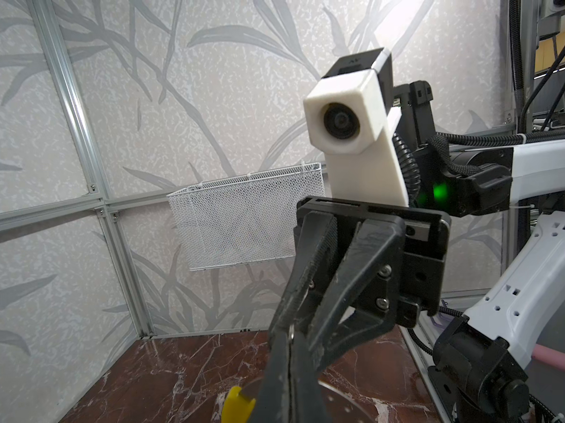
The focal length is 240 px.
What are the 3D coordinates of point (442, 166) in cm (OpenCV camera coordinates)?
(14.7, -3.8, 21.2)

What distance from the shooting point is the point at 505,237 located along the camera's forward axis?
21.79 inches

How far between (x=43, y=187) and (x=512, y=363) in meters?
0.88

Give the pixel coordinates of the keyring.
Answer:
(237, 404)

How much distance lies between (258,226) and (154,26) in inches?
20.31

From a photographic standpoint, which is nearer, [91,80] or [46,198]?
[46,198]

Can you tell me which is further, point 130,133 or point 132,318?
point 132,318

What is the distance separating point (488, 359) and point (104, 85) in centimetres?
90.8

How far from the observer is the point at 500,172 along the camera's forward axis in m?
0.21

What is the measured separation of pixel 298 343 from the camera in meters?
0.08

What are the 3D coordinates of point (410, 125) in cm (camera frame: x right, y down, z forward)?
(10.8, -6.7, 19.4)

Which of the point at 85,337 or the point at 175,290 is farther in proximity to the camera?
the point at 175,290

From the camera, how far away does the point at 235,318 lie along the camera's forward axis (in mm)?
722

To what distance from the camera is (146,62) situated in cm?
59.8

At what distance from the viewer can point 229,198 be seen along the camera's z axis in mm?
613

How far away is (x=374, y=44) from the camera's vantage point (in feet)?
1.69

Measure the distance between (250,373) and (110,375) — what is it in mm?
355

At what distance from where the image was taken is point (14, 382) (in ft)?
1.54
